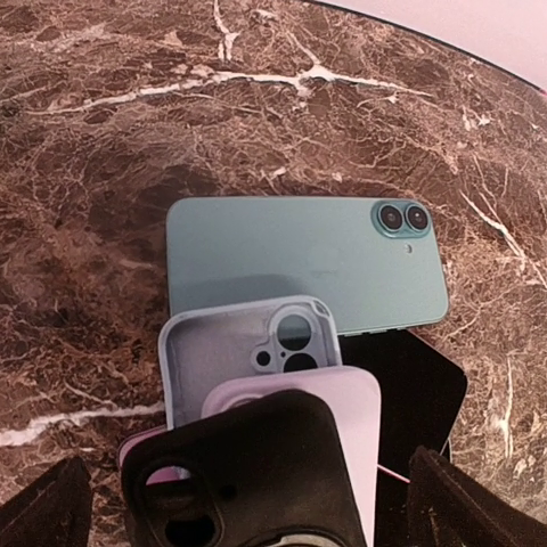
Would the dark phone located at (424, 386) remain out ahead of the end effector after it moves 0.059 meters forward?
yes
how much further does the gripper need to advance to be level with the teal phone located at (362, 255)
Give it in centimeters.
11.5 centimeters
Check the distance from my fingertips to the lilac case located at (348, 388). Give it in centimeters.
7.0 centimeters
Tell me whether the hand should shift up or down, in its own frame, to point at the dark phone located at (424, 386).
down
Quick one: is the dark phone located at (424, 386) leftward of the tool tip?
no
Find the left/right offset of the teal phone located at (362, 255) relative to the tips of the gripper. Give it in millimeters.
right: 58 millimeters
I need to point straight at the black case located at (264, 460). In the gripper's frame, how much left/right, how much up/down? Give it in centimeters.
right: 0.5 centimeters; down: 2.1 centimeters
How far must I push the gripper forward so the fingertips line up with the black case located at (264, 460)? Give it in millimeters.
24 millimeters
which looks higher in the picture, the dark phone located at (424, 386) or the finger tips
the dark phone located at (424, 386)
